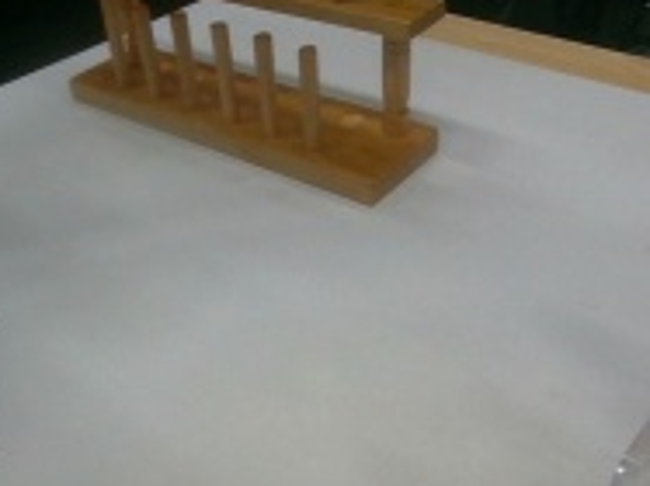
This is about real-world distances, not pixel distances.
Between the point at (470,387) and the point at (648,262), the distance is 0.115 meters.
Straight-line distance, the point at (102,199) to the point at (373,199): 0.146 meters.
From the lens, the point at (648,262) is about 0.348 meters away.
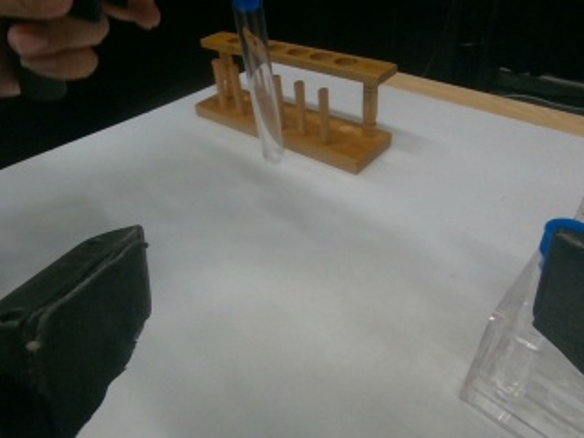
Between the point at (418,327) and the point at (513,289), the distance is 0.084 meters.
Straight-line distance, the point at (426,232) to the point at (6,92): 0.295 meters.
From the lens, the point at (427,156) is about 0.395 meters away.
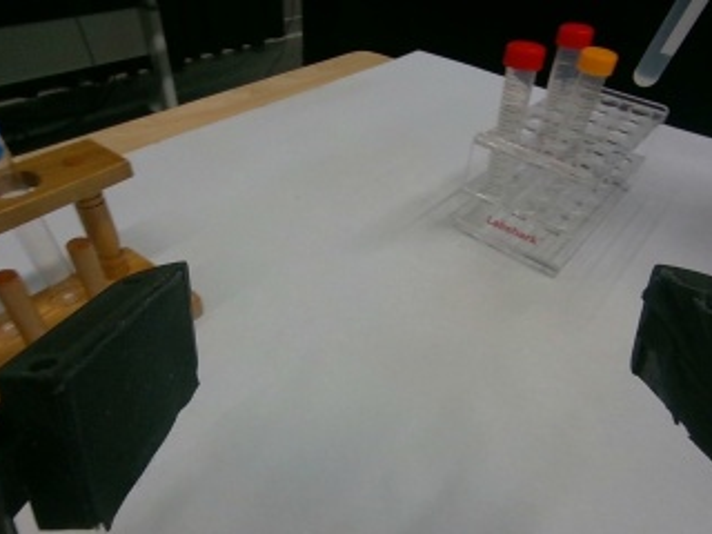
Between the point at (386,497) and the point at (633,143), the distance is 0.272 meters.
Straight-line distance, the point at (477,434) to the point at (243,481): 0.107 meters.
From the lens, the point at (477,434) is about 0.224 meters away.
